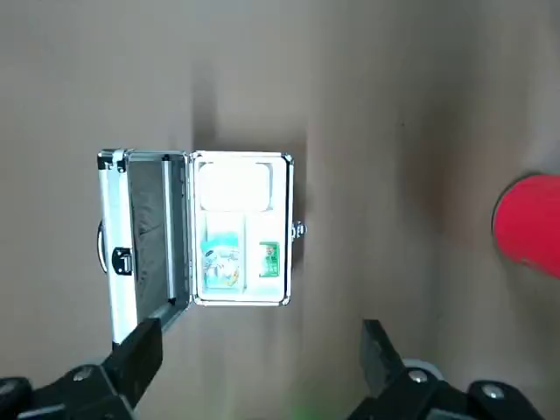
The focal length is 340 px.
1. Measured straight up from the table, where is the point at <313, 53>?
0.0 in
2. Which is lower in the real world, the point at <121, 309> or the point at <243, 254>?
the point at <243, 254>
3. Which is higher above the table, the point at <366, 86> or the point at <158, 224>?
the point at <158, 224>
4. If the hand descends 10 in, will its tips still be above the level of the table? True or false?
true
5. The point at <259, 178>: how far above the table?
4.2 in
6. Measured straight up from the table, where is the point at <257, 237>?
3.7 in
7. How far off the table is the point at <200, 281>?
4.2 in
